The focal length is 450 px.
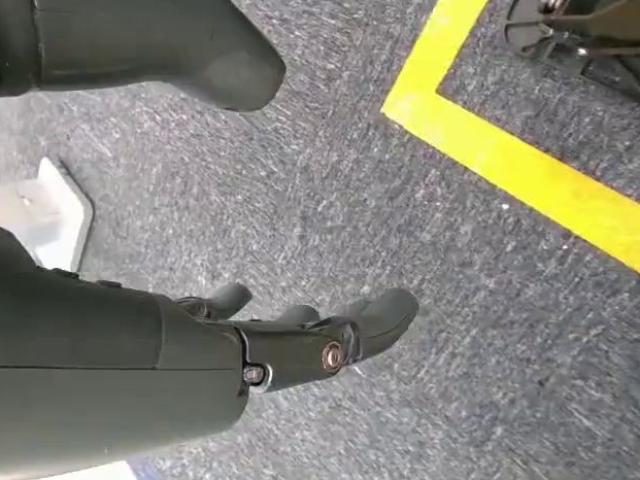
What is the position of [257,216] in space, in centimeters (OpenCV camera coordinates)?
(-12.5, -4.6, 87.4)

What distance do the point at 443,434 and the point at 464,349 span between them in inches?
5.99

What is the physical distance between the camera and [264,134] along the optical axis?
837 millimetres

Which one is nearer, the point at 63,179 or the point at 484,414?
the point at 484,414

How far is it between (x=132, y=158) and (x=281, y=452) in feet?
2.52

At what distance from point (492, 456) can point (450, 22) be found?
639 millimetres

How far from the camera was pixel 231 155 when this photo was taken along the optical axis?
0.89m

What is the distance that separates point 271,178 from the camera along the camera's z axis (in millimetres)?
842

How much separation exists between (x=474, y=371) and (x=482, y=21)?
0.50 m

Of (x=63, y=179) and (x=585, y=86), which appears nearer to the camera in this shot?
(x=585, y=86)

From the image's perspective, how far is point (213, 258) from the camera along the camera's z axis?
96.1 cm

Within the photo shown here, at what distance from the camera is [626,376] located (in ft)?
1.88

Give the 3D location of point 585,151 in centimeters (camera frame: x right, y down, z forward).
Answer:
(32.4, -10.8, 56.3)

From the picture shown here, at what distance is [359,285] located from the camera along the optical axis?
772 mm

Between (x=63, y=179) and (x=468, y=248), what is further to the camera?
(x=63, y=179)

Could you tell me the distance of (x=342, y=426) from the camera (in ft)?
2.73

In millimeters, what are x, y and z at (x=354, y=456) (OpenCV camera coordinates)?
(62, 404, 829)

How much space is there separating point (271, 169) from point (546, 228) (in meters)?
0.47

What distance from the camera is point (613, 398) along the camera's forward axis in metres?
0.58

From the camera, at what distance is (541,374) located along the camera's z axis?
0.63 meters

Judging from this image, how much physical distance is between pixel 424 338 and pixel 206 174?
549 millimetres
